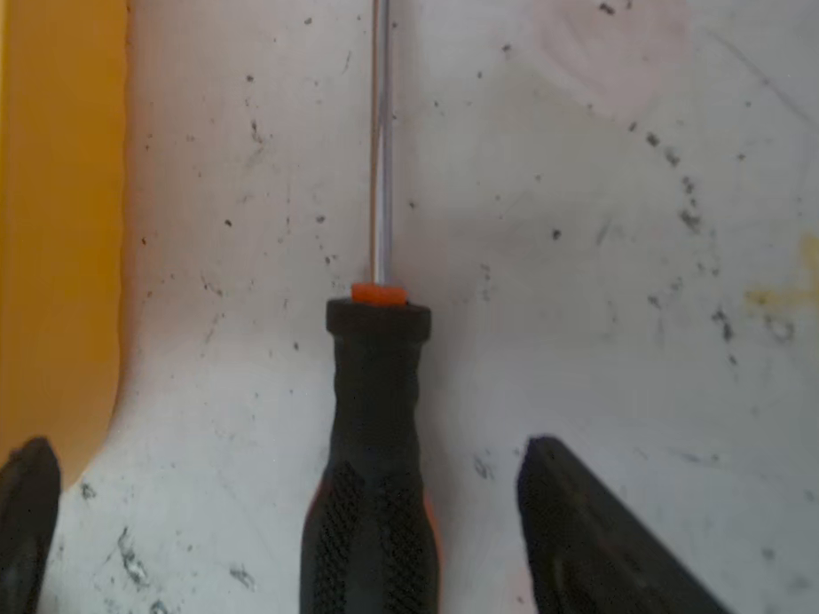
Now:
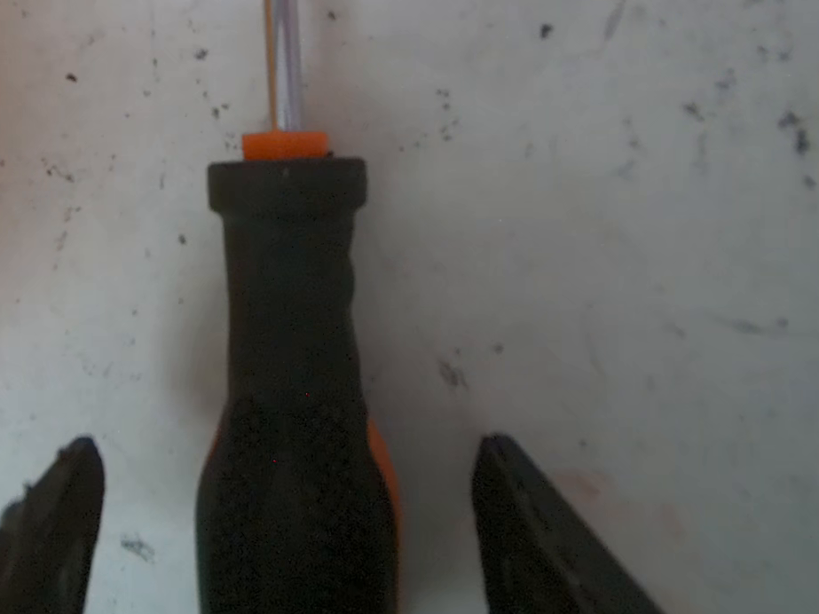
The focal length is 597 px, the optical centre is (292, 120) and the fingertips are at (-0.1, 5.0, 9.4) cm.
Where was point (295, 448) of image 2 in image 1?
[375, 504]
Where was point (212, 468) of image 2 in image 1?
[315, 513]
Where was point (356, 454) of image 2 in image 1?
[414, 508]
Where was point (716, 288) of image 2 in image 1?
[669, 428]
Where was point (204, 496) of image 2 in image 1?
[308, 534]
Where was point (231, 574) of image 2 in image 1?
[327, 595]
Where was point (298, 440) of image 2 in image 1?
[377, 498]
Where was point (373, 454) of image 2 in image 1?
[427, 516]
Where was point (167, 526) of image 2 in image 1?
[267, 561]
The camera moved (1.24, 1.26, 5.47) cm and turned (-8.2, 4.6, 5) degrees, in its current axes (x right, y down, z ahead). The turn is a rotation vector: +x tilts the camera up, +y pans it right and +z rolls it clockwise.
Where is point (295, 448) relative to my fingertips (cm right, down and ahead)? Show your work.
Match in image 1: (375, 504)
Lens distortion: small, but non-square pixels can throw off triangulation
Depth ≈ 8.1 cm
Right of the camera ≈ 0.0 cm
Down from the camera ≈ 4.1 cm
From the fingertips = (right, down, depth) - fingertips = (0.0, 4.1, 8.1) - (-0.1, 5.0, 9.4) = (0.1, -0.9, -1.3) cm
If I closed now, would that point be between the fingertips? maybe
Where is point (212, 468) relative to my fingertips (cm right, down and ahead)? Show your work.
Match in image 1: (315, 513)
Lens distortion: small
Without the rotation = (315, 513) rotated by (8.2, -4.6, -5) degrees = (295, 399)
Shift in x = 295 - 212 = 83 px
Pixels from centre = 295 - 292 = 3 px
Depth = (focal length × move right - pixels from centre × move ahead) / shift = (597 × 1.24 - 3 × 5.47) / 83 = (740.28 - 16.41) / 83 = 723.87 / 83 = 8.7 cm
Right of the camera ≈ -1.2 cm
Down from the camera ≈ 4.7 cm
From the fingertips = (right, down, depth) - fingertips = (-1.2, 4.7, 8.7) - (-0.1, 5.0, 9.4) = (-1.1, -0.3, -0.7) cm
If I closed now, would that point be between the fingertips? yes
